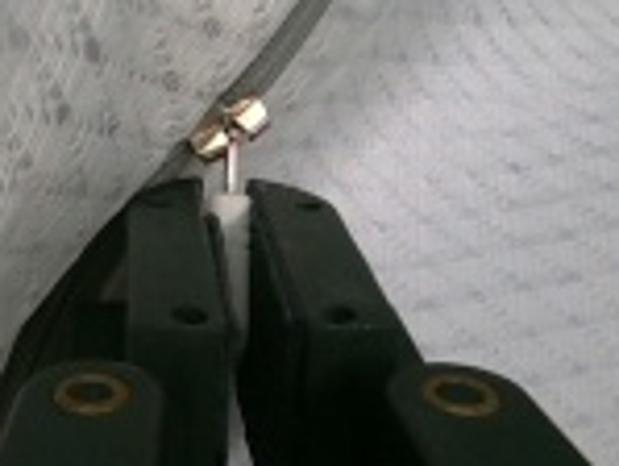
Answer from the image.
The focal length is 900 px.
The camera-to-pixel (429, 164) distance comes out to 137 millimetres.
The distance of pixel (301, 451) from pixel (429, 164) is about 74 millimetres.
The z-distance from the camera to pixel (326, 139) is 129 millimetres.
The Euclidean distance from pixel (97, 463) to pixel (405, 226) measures 84 millimetres.
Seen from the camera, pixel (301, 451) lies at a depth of 71 millimetres.
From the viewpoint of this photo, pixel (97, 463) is 53 millimetres away.
